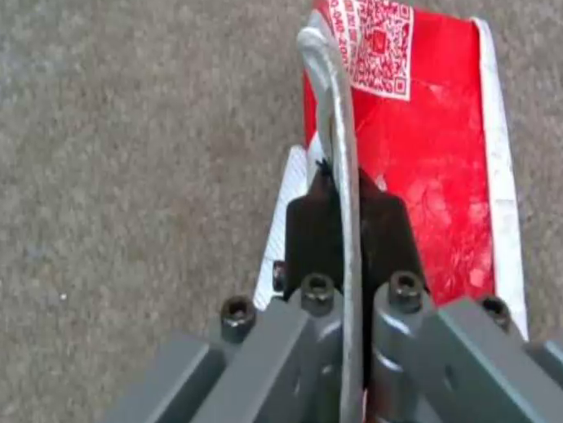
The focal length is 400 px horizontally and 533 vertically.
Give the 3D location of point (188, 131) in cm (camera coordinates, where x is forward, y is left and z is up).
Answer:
(13.5, 3.1, 2.0)

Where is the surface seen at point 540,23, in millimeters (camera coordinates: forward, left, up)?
(135, -93, 51)

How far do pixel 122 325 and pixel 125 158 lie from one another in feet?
0.13

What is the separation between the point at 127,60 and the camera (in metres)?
0.14

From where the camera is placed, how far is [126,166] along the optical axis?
13.4cm

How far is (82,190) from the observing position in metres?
0.13

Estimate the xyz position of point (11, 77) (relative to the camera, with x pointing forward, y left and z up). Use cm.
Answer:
(14.3, 9.6, 3.6)

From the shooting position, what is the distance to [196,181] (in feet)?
0.43

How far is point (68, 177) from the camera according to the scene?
13.5cm

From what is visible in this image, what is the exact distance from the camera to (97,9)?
0.15 m

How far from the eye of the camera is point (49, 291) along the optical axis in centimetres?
12.8

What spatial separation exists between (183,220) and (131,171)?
2.2cm

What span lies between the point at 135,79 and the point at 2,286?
0.07 m

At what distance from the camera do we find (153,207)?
5.14 inches

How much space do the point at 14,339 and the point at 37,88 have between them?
64mm

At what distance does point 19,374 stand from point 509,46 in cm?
18.0

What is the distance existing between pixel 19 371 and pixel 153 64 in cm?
8.4

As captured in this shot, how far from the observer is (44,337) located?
12.5 cm
